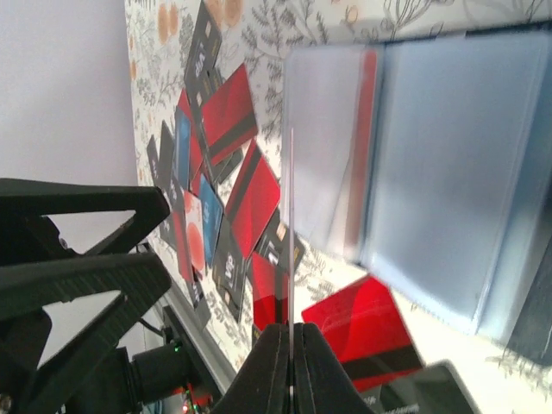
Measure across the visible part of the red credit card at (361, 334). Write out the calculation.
Real size ≈ 5.1 cm
Edges: (339, 292), (388, 382)
Apparent size = √((388 - 339)² + (382 - 292)²) = 102 px
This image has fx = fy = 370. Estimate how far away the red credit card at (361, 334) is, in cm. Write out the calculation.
Depth = focal length · real size / apparent size = 370 · 5.1 / 102 = 18.5 cm
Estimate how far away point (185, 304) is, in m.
0.49
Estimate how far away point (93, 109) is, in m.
0.61
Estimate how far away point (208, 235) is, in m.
0.37
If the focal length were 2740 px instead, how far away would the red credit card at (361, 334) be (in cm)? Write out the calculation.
Depth = focal length · real size / apparent size = 2740 · 5.1 / 102 = 137.0 cm
